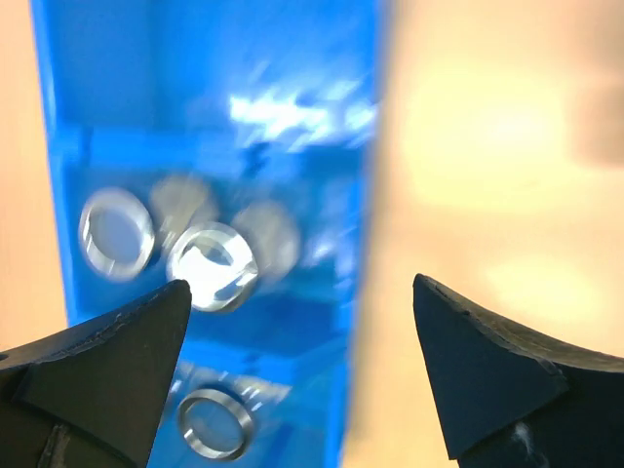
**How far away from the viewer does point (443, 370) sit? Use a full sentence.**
In camera coordinates, point (443, 370) has a depth of 113 millimetres.

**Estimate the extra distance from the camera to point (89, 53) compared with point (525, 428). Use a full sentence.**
The front-to-back separation from point (525, 428) back to point (89, 53) is 217 millimetres.

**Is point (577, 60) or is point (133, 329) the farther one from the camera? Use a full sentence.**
Comparing point (133, 329) and point (577, 60), the more distant object is point (577, 60).

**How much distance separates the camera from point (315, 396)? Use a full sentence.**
In this image, the depth of point (315, 396) is roughly 396 millimetres.

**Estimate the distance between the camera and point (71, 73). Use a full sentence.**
The scene depth at point (71, 73) is 274 millimetres.

